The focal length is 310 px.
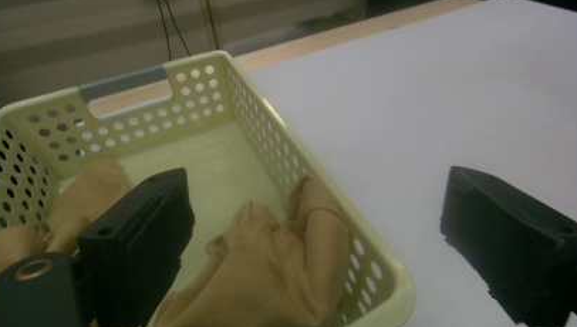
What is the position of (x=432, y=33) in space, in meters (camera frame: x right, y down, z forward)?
(0.239, -0.215, 0.509)

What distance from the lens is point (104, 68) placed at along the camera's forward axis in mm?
1279

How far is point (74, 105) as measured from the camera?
0.943 ft

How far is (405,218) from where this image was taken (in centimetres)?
26.0

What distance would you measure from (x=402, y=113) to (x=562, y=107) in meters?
0.181

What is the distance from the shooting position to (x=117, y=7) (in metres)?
1.192

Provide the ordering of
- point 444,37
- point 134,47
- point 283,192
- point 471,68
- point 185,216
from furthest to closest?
point 134,47 > point 444,37 > point 471,68 > point 283,192 > point 185,216

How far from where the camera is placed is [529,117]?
0.345 meters

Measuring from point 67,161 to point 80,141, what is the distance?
2.5cm

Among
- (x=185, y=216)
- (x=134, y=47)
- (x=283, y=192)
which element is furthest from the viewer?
(x=134, y=47)

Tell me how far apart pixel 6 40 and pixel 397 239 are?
145.4 cm

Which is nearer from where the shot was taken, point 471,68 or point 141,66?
point 471,68

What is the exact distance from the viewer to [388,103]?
37.8 cm

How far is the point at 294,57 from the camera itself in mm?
516

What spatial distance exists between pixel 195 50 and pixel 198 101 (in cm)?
125.8

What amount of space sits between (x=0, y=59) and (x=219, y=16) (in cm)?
85.3

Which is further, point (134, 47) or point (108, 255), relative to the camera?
point (134, 47)

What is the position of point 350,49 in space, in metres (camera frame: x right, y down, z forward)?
(0.097, -0.179, 0.484)

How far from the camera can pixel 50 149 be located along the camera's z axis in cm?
29.4

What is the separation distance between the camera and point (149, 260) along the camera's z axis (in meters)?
0.071

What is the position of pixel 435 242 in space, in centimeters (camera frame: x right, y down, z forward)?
(11.6, 6.2, 24.2)

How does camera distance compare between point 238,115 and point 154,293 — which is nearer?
point 154,293

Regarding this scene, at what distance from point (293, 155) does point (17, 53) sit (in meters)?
1.395
